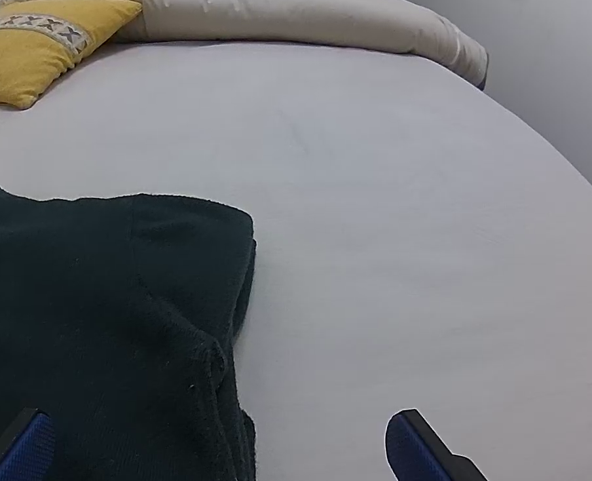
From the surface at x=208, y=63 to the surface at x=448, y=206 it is 19in.
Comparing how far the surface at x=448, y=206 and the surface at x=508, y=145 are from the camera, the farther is the surface at x=508, y=145.
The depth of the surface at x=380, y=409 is 8in.
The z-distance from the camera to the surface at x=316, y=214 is 13in.
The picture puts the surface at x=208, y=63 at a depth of 26in.
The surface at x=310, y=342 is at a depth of 9in.
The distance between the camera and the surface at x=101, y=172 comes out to 14in.
